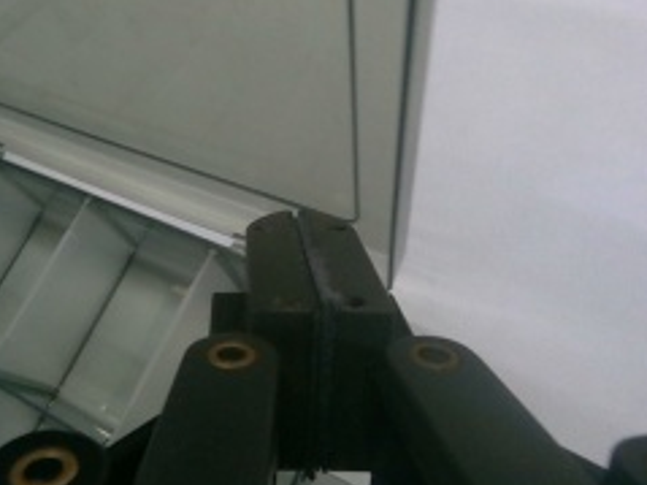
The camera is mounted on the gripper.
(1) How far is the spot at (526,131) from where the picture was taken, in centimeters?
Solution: Approximately 22.5 cm.
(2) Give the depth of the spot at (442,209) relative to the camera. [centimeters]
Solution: I'd say 21.6 cm.
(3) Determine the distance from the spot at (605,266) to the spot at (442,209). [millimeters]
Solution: Around 54 mm, point to point.
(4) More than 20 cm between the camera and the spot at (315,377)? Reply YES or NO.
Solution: NO
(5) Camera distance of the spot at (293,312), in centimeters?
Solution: Looks like 8.1 cm.
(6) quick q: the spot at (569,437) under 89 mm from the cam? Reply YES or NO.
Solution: NO
